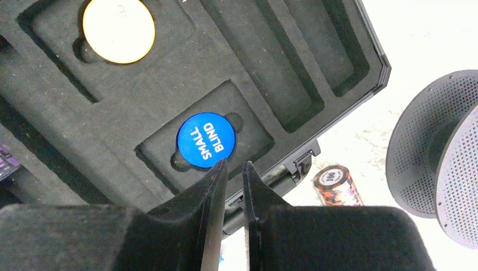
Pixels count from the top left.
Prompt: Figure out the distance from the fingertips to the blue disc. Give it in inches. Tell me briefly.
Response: That's about 2.4 inches.

